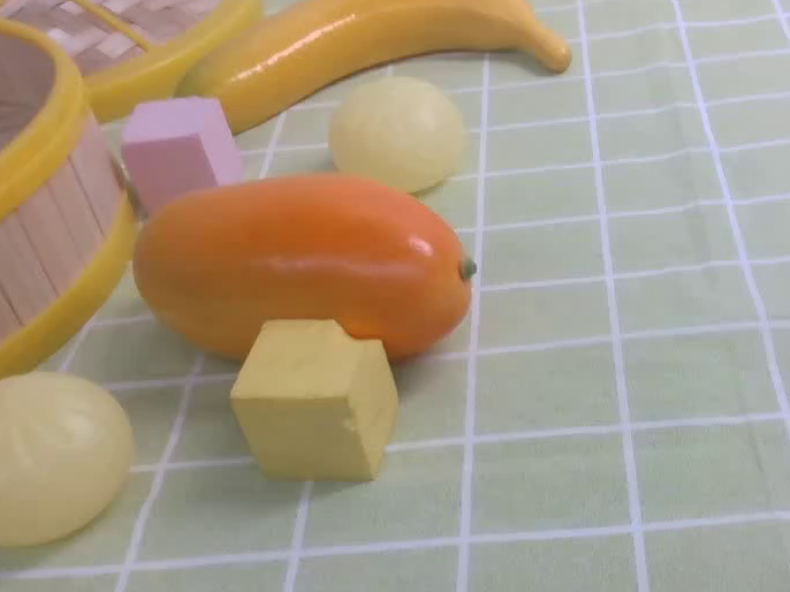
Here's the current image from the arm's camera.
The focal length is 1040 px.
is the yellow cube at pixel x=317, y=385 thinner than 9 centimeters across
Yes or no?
yes
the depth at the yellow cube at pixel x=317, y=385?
approx. 29.4 centimeters
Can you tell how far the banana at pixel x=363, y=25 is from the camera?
approx. 48.8 centimeters
